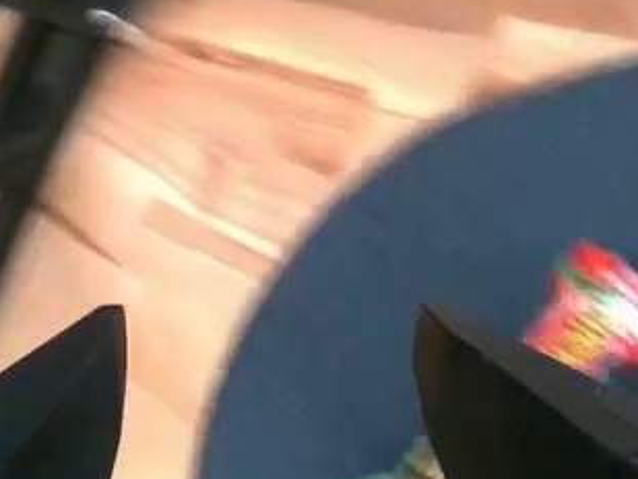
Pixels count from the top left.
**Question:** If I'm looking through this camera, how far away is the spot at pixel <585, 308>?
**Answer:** Its depth is about 9.8 inches.

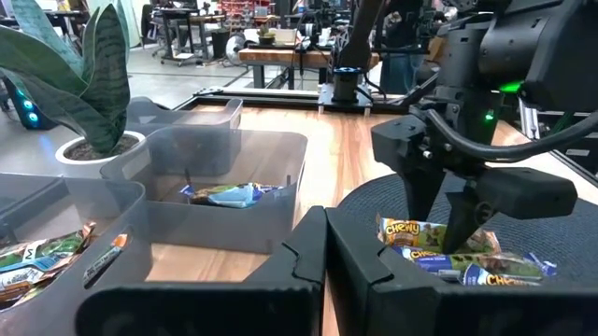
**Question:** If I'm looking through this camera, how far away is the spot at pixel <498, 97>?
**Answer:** Its depth is about 9.3 inches.

